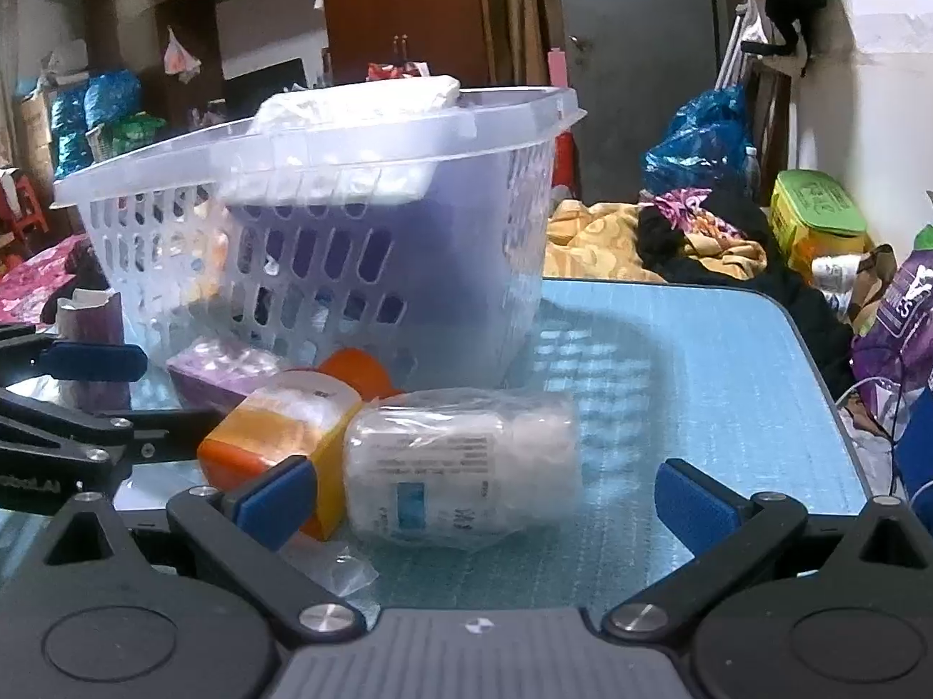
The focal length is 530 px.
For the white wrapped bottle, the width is 0.07 meters.
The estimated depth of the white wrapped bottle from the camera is 0.15 meters.
